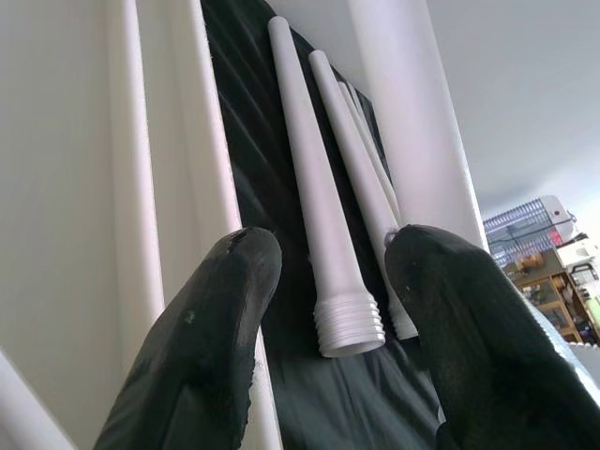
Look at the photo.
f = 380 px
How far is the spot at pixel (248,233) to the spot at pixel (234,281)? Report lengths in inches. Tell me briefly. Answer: Straight line: 1 in.
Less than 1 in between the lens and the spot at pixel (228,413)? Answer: No
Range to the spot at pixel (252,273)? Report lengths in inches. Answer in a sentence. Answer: The depth is 3 in.
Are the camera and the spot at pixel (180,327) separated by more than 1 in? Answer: Yes
